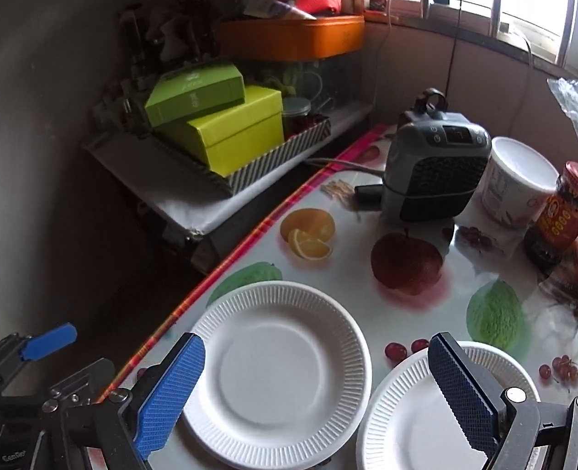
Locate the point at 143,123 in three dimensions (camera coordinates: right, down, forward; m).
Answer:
(-0.379, -0.291, 0.621)

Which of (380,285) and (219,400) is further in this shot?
(380,285)

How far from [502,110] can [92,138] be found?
106.7 centimetres

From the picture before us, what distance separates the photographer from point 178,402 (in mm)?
85

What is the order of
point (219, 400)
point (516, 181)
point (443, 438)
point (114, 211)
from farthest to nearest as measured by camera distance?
point (114, 211)
point (516, 181)
point (219, 400)
point (443, 438)

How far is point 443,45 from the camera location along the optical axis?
0.393m

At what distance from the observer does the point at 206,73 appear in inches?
15.80

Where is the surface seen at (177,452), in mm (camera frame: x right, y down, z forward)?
(-108, 193, 185)

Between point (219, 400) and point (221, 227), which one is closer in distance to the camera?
point (219, 400)

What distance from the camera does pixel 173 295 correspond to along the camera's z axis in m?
1.010

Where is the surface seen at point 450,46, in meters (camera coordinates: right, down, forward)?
(0.294, -0.370, 0.384)

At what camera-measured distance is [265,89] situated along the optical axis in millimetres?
419

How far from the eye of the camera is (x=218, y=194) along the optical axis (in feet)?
1.358

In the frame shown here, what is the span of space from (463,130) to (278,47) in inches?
14.18

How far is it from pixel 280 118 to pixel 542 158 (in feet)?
1.363

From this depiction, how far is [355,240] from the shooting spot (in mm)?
317

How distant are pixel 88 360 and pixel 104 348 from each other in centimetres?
10.4

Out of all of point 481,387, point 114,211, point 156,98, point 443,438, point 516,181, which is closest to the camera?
point 481,387

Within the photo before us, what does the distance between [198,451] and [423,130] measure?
0.356 metres

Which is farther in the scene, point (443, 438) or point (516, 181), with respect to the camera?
point (516, 181)

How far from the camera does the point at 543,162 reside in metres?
0.263

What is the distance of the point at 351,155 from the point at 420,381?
1.161 feet

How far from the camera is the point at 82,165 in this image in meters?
0.728
